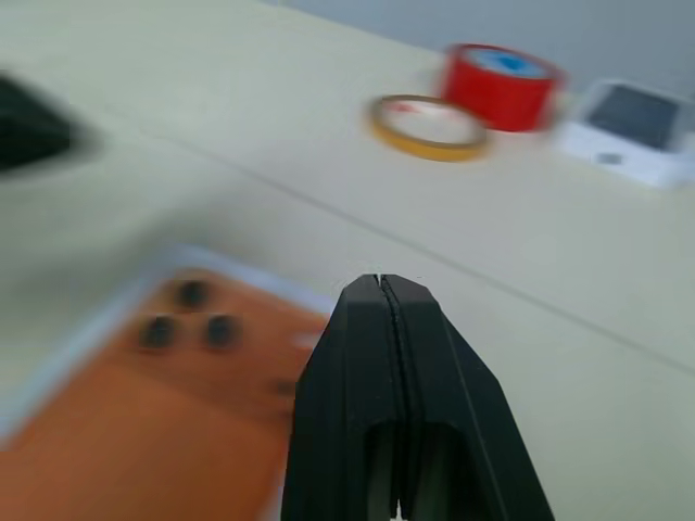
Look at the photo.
Prompt: Along the viewing direction, how far away is pixel <149, 313>? Answer in inches. Leave out the unit.
Response: 6.9

Prompt: Of pixel <95, 355> and pixel <194, 165>, which one is farther from the camera?
Response: pixel <194, 165>

Prompt: Which one is less deep in the scene, pixel <220, 300> or pixel <458, 290>?
Response: pixel <220, 300>

Prompt: Tell me if pixel <417, 245> is nearer to the camera than 20 inches.
Response: Yes.

Prompt: How far from the camera would you say pixel <365, 122> is? Answer in inches. Leave out the unit.
Response: 15.0

Prompt: Measure how far pixel <458, 290> and pixel <194, 165> are from each other. Answer in inches. Leave out the unit.
Response: 7.6

Prompt: Find the real distance, not the image one, between pixel <149, 313> and pixel <365, 122>. Answer in inches. Leave out the unit.
Response: 10.7

Prompt: Judging from the image, how far is pixel <417, 245> from pixel <95, 355>? Answer in inches. Leave out the unit.
Response: 6.9

